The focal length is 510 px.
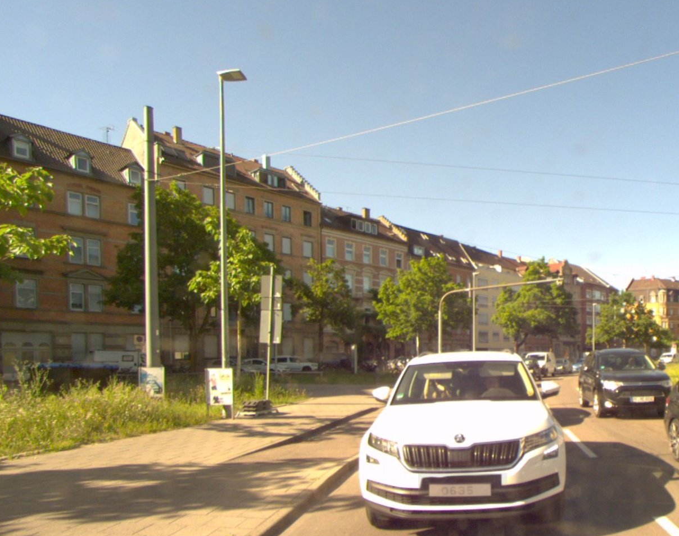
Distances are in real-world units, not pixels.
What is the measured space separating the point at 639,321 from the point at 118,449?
251ft

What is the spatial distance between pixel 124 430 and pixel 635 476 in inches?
382

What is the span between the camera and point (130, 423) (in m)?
11.6

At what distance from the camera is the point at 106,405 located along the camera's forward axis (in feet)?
38.6

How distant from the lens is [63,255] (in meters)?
12.9

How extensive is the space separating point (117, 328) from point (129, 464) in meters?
41.6

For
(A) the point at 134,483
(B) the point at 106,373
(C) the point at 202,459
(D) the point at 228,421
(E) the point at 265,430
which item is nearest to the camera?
(A) the point at 134,483

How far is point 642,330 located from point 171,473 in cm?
7846

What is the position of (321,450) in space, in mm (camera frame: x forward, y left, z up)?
(9778, 306, -3453)

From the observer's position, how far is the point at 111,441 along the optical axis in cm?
1036

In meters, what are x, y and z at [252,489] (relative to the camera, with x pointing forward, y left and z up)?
(6.68, 1.06, -2.81)

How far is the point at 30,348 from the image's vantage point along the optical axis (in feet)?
147

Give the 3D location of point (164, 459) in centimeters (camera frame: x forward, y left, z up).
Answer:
(891, 268, -312)

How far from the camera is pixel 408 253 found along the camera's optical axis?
2688 inches

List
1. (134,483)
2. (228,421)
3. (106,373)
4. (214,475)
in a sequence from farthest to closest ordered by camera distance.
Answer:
1. (106,373)
2. (228,421)
3. (214,475)
4. (134,483)

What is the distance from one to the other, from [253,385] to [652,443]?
49.5ft

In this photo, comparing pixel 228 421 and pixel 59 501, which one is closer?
pixel 59 501

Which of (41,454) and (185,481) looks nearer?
(185,481)

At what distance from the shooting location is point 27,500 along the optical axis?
6.61 m

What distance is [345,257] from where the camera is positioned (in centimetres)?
6223

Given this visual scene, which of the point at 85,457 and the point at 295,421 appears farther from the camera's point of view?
the point at 295,421

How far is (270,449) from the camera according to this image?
9.76 metres

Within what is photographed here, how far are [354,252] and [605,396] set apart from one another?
175 ft
